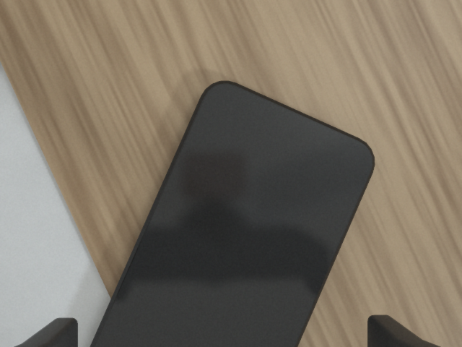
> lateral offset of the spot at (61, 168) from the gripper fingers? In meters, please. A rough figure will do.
left by 0.07
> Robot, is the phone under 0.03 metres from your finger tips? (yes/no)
no
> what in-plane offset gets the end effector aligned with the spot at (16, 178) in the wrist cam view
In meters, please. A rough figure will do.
left by 0.08, up by 0.05
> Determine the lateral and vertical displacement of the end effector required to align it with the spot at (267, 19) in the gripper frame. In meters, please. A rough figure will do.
right by 0.02, up by 0.11
